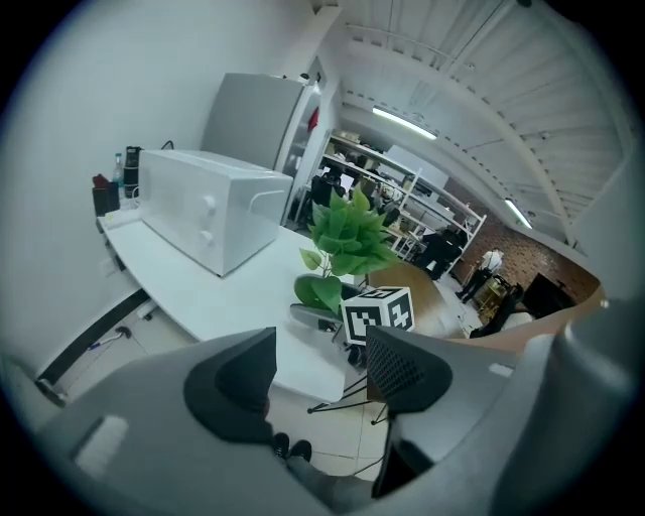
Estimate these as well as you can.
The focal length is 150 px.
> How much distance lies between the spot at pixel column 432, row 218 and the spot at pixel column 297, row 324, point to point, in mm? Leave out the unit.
4758
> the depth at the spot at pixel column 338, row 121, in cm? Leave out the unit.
262.1
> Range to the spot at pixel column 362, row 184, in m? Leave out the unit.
2.544
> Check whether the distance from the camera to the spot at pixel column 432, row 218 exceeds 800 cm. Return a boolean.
False
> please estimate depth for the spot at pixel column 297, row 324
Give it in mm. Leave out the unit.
329
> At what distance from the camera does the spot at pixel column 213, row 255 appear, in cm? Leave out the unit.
31.0
